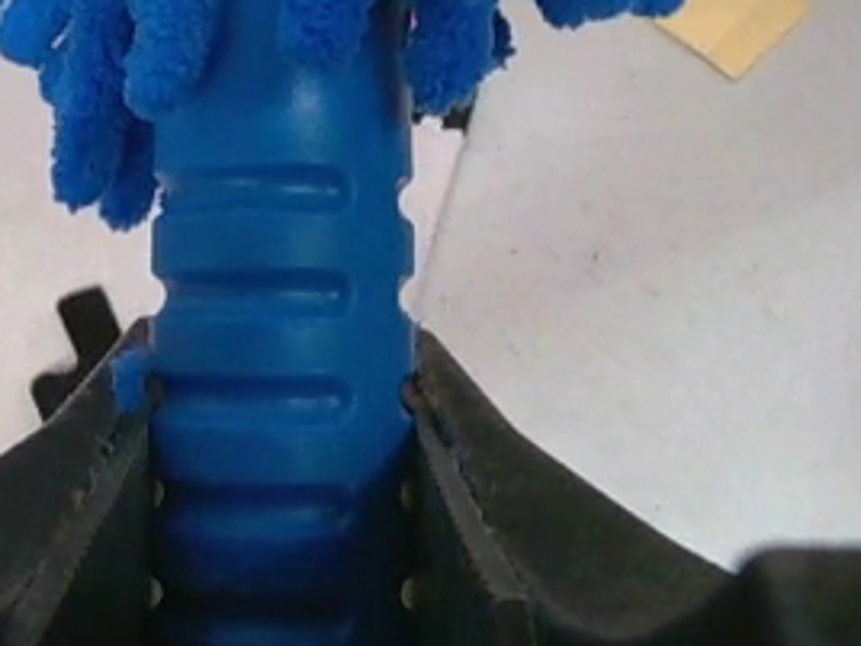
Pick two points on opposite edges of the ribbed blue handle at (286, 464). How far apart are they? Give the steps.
Actual span: about 2.1 cm
Endpoints: (155, 464), (399, 464)
Span in pixels = 399 - 155 = 244 px
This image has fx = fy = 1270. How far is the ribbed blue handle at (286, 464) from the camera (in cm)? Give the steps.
Distance = focal length * actual span / span in pixels = 1270 * 2.1 / 244 = 10.9 cm
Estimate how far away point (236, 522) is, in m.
0.105
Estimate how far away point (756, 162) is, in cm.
50.2
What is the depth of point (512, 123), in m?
0.534
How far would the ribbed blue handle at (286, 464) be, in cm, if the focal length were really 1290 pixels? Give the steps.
Distance = focal length * actual span / span in pixels = 1290 * 2.1 / 244 = 11.1 cm
